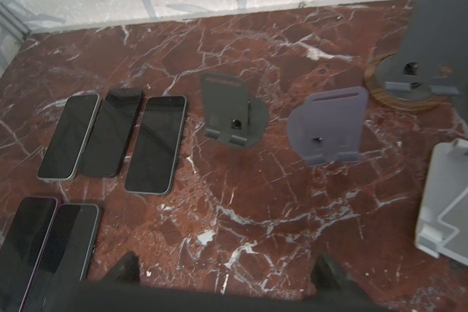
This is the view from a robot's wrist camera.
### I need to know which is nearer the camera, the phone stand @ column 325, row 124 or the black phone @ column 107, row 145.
phone stand

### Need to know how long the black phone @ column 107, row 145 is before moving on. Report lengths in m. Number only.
0.146

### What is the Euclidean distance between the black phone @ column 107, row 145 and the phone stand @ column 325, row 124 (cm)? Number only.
31.7

